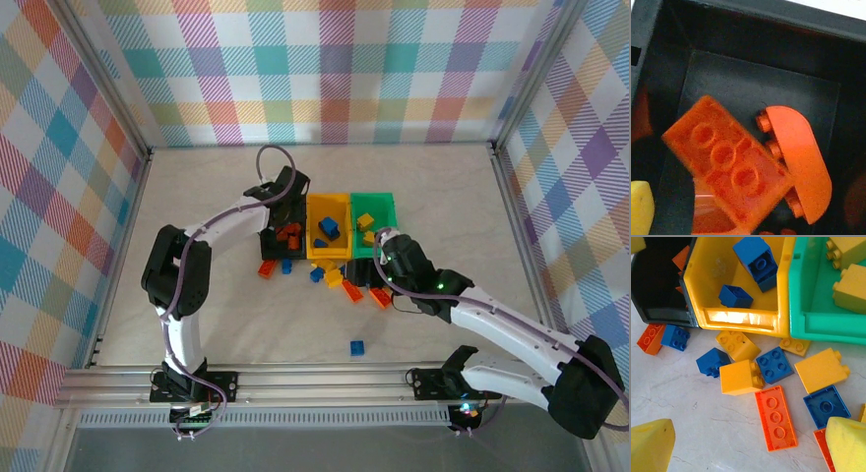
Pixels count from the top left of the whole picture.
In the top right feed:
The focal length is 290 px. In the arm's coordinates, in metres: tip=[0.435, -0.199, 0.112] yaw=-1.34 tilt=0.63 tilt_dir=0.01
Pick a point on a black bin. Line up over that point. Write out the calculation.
Black bin: at (776, 14)
Where the gripper would land: (752, 177)
Error right in the image ≈ 0.005 m
Error up in the image ≈ 0.065 m
Image right, in the arm's axes = (cos(yaw), sin(yaw)) = (cos(-1.34), sin(-1.34)) = (0.229, -0.973)
Image up, in the arm's axes = (-sin(yaw), cos(yaw)) = (0.973, 0.229)
Move = error right × image right + error up × image up = 0.005 × (0.229, -0.973) + 0.065 × (0.973, 0.229) = (0.064, 0.010) m
Goal = tip + move = (0.435, -0.199) + (0.064, 0.010) = (0.499, -0.189) m
Distance to move = √(0.064² + 0.010²) = 0.065 m
Already lined up (within 0.02 m)? 0.065 ≥ 0.02, so no
